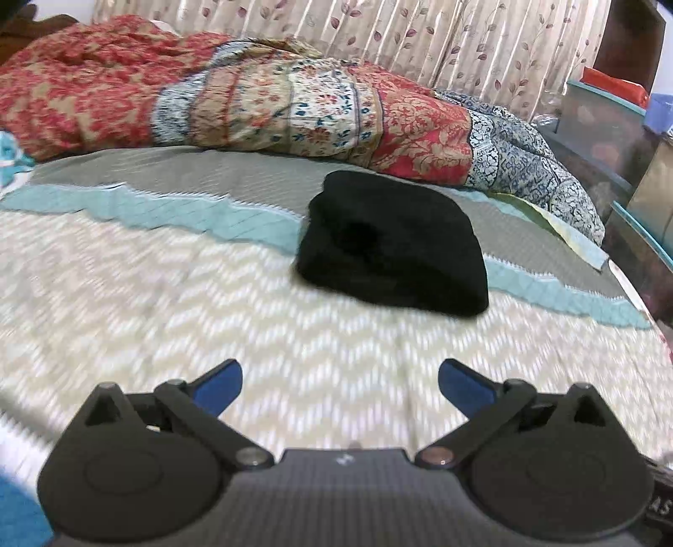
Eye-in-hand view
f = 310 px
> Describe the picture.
A black cloth lies on a bed with a patterned cover, with a colourful quilt and curtains behind it and a two-jawed gripper in front.
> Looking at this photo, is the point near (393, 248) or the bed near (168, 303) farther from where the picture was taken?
the point near (393, 248)
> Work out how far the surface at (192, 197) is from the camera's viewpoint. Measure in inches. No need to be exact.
15 inches
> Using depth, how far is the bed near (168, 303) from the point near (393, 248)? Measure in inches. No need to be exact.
9 inches
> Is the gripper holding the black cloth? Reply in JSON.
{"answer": "no"}
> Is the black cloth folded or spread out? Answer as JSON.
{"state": "folded"}
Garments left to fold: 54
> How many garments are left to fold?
There are 54 garments left to fold.
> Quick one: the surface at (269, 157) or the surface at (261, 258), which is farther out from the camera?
the surface at (269, 157)
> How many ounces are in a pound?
There are 16 ounces in a pound.
